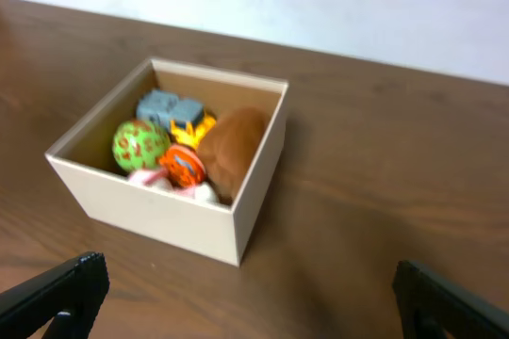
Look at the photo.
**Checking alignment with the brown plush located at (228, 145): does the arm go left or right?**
For the brown plush located at (228, 145), it's left.

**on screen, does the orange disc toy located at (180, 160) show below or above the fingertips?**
The orange disc toy located at (180, 160) appears above the fingertips in the photo.

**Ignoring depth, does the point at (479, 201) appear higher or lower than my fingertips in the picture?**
In the picture, the point at (479, 201) appears higher than the fingertips.

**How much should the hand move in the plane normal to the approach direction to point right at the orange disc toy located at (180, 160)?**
Move the gripper 2.9 in left and 2.3 in down.

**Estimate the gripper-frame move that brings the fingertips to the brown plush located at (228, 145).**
Measured from the fingertips in the gripper's frame, the brown plush located at (228, 145) lies 0.9 in left, 1.6 in down and 9.0 in forward.

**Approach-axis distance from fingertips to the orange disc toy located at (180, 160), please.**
9.1 in from the fingertips.

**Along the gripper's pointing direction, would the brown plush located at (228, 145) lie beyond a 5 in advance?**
Yes

